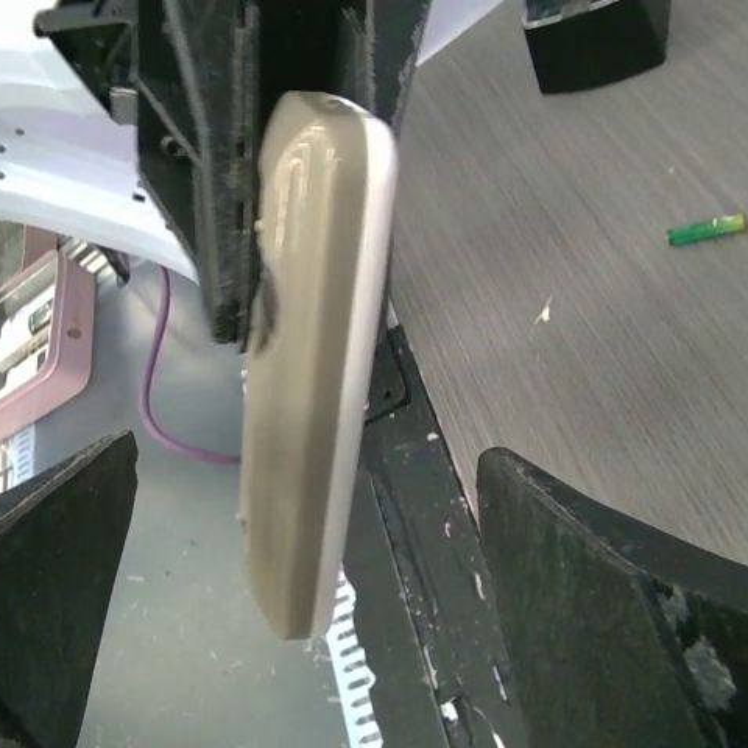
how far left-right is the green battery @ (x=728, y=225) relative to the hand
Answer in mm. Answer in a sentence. The horizontal offset in the image from the tool tip to the green battery @ (x=728, y=225) is 254mm right.
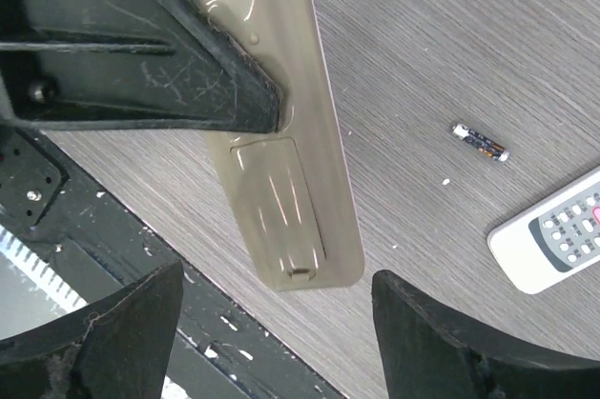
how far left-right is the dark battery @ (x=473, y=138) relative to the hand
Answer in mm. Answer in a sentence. The horizontal offset in the image from the tool tip to the dark battery @ (x=473, y=138) is 136mm right.
